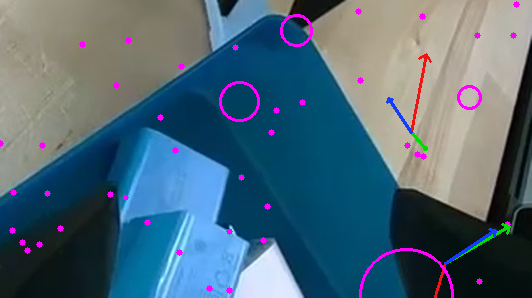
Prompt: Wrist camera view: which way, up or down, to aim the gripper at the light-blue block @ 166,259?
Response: Down.

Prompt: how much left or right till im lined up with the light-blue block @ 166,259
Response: Left by 2.1 cm.

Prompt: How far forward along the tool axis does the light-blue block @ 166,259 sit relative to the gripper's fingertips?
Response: Around 3.5 cm.

